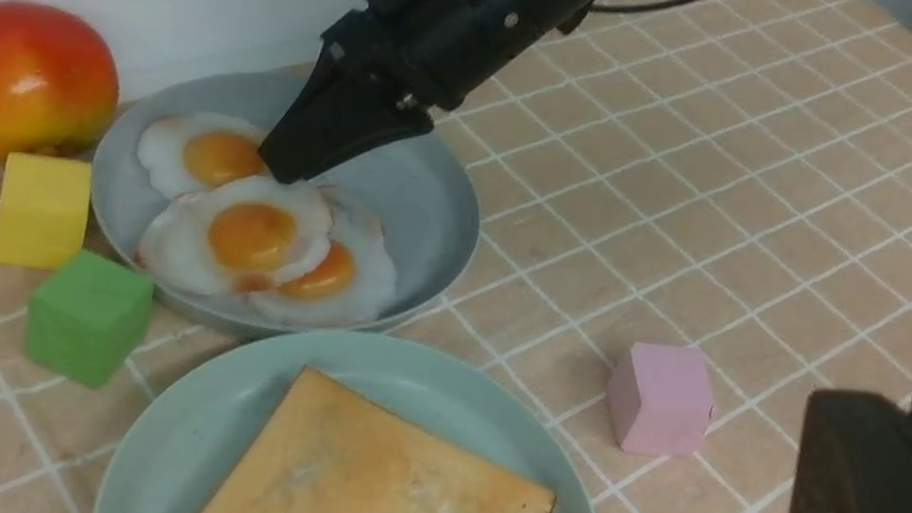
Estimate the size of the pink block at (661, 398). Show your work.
Physical size ≈ 4.8 cm
Opposite edges: (661, 345), (661, 455)
Size in the image = 455 − 345 = 110 px
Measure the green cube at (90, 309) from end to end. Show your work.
Physical size ≈ 4.9 cm
Opposite edges: (61, 373), (112, 262)
Size in the image = √((112 − 61)² + (373 − 262)²) = 122 px
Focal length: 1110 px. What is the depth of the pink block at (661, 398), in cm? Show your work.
Depth = focal length × physical size / size in the image = 1110 × 4.8 / 110 = 48.4 cm
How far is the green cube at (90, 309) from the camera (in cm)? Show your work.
Depth = focal length × physical size / size in the image = 1110 × 4.9 / 122 = 44.6 cm
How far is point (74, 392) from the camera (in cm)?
45.2
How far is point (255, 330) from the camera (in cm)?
48.7
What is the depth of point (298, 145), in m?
0.521
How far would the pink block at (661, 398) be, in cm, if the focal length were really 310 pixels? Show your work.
Depth = focal length × physical size / size in the image = 310 × 4.8 / 110 = 13.5 cm
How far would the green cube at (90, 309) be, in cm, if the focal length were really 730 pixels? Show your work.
Depth = focal length × physical size / size in the image = 730 × 4.9 / 122 = 29.3 cm
